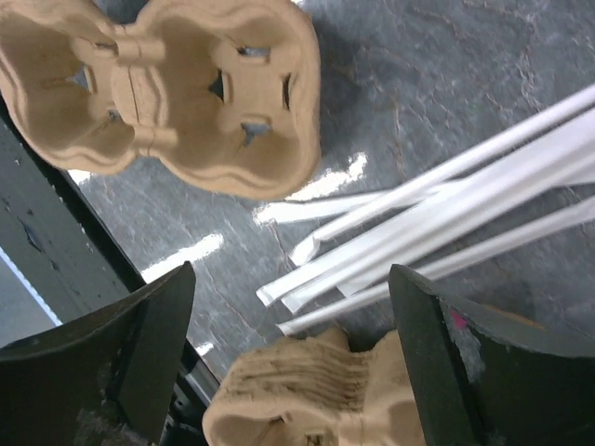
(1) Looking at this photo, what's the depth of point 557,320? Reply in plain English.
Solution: Close to 8.9 in.
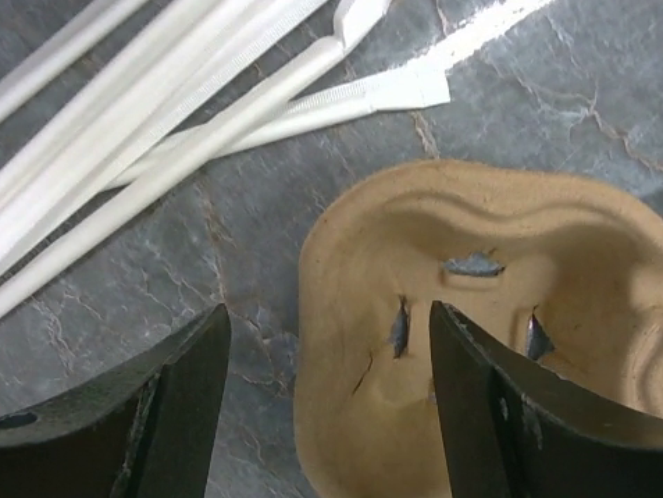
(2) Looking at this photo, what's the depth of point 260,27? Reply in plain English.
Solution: Close to 7.0 in.
